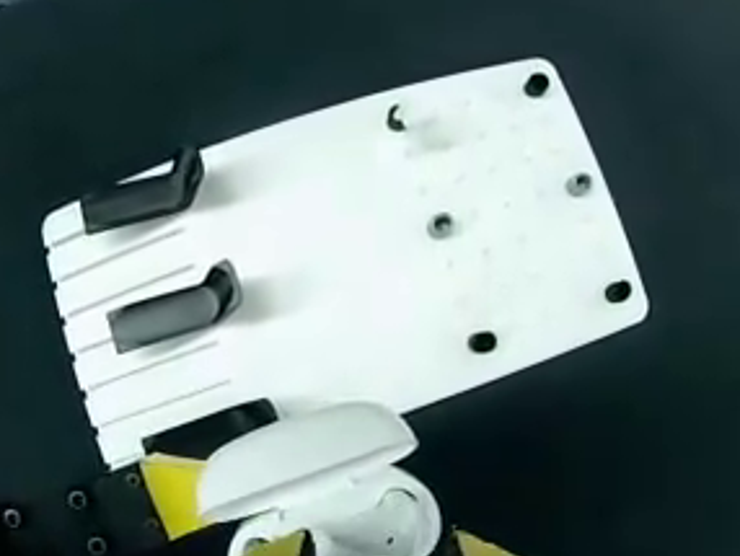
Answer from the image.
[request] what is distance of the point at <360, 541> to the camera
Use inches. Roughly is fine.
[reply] 4
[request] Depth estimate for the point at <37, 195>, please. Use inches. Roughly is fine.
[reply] 11
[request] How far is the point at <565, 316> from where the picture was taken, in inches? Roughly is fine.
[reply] 10
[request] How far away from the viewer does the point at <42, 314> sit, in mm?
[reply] 262
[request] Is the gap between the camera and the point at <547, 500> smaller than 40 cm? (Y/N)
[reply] Y
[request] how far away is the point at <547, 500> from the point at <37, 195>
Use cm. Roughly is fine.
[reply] 33
